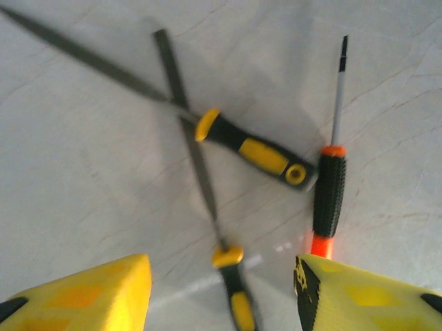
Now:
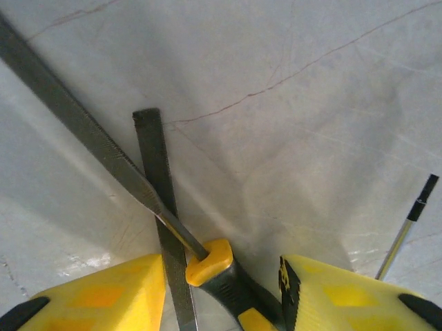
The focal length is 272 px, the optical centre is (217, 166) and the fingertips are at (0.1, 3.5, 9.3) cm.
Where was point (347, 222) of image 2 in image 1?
[300, 89]
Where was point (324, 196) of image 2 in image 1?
[276, 71]
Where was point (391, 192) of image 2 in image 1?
[323, 59]
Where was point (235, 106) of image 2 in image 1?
[204, 21]
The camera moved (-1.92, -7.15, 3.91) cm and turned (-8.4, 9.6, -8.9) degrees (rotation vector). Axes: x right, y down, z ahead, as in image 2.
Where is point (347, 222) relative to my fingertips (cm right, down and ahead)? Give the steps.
Match in image 1: (300, 89)
Lens distortion: small
Without the rotation = (300, 89) rotated by (8.4, -9.6, 8.9) degrees = (269, 59)
Parallax in y = 59 − 222 = -163 px
Pixels from centre = 59 − 166 = -107 px
Depth = (focal length × move down − pixels from centre × move ahead) / parallax = (272 × (-7.15) − (-107) × 3.91) / (-163) = (-1944.8 − (-418.37)) / (-163) = -1526.43 / (-163) = 9.4 cm
Right of the camera = (x − centre x) × depth / focal length = (347 − 217) × 9.4 / 272 = 4.5 cm
Down from the camera = (y − centre y) × depth / focal length = (222 − 166) × 9.4 / 272 = 1.9 cm
Offset = (right, down, depth) − fingertips = (4.5, 1.9, 9.4) − (0.1, 3.5, 9.3) = (4.4, -1.6, 0.1) cm
Between the fingers? maybe
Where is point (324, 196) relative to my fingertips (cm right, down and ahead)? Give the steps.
Match in image 1: (276, 71)
Lens distortion: small
Without the rotation = (276, 71) rotated by (8.4, -9.6, 8.9) degrees = (249, 34)
Parallax in y = 34 − 196 = -162 px
Pixels from centre = 34 − 166 = -132 px
Depth = (focal length × move down − pixels from centre × move ahead) / parallax = (272 × (-7.15) − (-132) × 3.91) / (-162) = (-1944.8 − (-516.12)) / (-162) = -1428.68 / (-162) = 8.8 cm
Right of the camera = (x − centre x) × depth / focal length = (324 − 217) × 8.8 / 272 = 3.5 cm
Down from the camera = (y − centre y) × depth / focal length = (196 − 166) × 8.8 / 272 = 1.0 cm
Offset = (right, down, depth) − fingertips = (3.5, 1.0, 8.8) − (0.1, 3.5, 9.3) = (3.4, -2.5, -0.5) cm
Between the fingers? no
